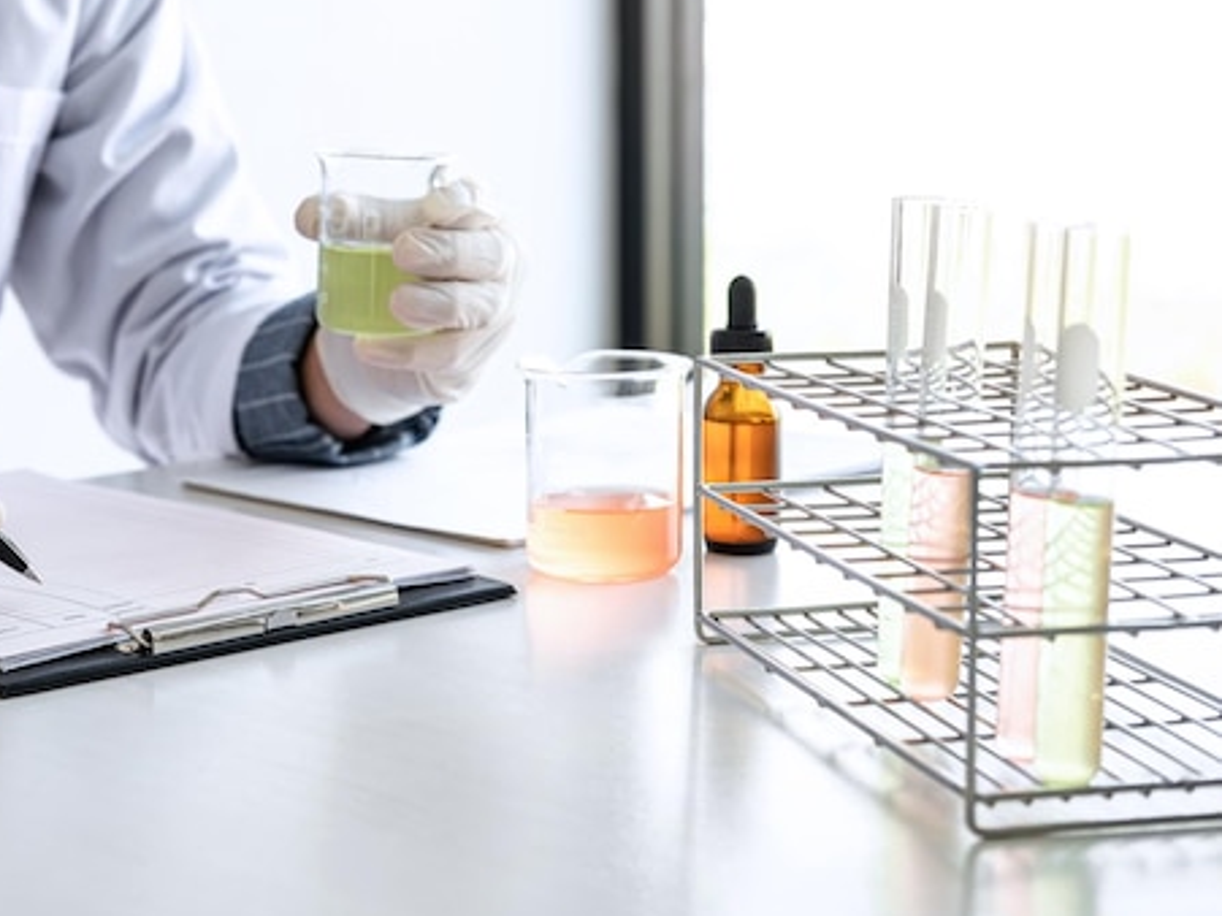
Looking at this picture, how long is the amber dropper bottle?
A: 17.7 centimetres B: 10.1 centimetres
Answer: B
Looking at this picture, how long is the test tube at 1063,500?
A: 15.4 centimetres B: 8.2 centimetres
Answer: A
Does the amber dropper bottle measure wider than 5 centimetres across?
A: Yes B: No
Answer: B
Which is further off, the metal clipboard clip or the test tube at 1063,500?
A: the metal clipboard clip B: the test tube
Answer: A
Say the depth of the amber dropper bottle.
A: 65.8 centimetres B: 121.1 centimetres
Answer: B
